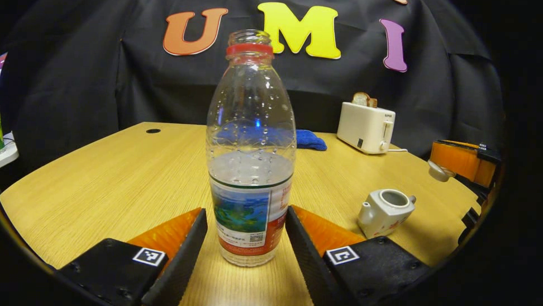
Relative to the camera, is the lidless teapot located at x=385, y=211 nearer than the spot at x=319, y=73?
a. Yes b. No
a
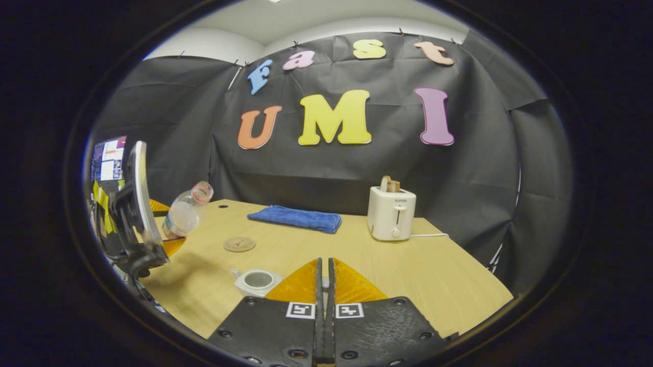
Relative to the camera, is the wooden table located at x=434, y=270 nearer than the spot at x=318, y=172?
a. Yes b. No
a
